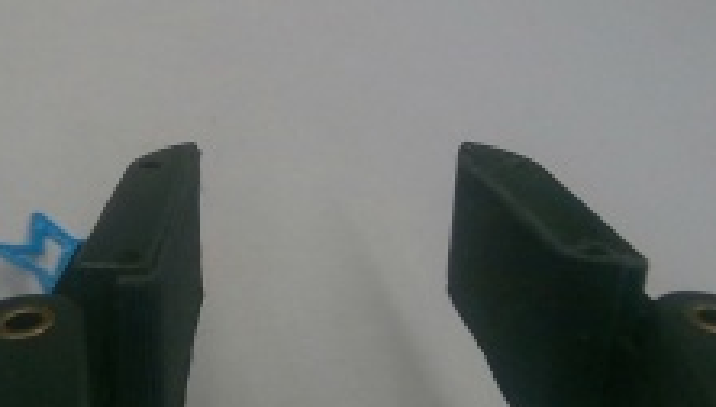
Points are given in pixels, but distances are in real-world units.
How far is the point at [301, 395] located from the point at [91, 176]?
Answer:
I'd say 2.7 inches.
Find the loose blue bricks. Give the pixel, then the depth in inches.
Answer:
This photo doesn't show any loose blue bricks.
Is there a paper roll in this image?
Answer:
No.
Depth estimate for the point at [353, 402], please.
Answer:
Around 6.0 inches.
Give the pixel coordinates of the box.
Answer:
I don't see the box anywhere in the frame.
